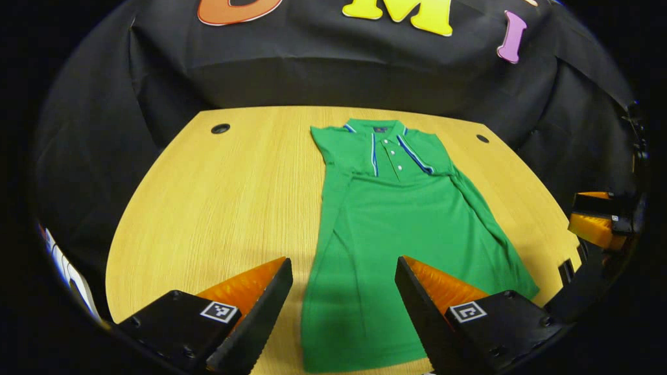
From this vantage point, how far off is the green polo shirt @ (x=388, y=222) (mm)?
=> The depth is 298 millimetres.
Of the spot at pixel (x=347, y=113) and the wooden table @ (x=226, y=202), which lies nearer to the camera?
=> The wooden table @ (x=226, y=202) is nearer the lens.
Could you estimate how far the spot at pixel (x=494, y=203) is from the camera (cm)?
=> Around 34.4 centimetres.
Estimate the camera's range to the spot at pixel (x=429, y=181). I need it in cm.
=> That's 37.0 centimetres.
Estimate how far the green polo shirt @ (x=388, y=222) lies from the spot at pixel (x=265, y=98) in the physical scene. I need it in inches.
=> approx 21.4 inches
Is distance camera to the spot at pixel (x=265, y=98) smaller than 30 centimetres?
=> no
